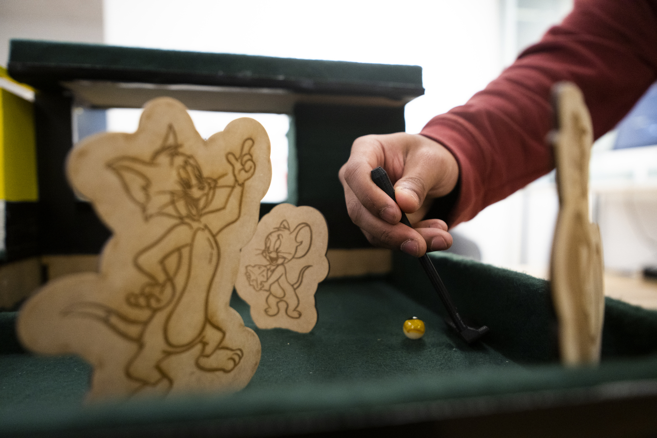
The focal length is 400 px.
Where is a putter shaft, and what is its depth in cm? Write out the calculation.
Pixel: (430, 267)
Edge pixels: (375, 169), (471, 341)
Apparent span = √((471 − 375)² + (341 − 169)²) = 197 px
True span ≈ 15.0 cm
Depth = focal length × true span ÷ apparent span = 400 × 15.0 ÷ 197 = 30.5 cm
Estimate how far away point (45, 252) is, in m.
0.476
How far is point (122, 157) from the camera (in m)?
0.192
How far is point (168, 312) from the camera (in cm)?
20.4
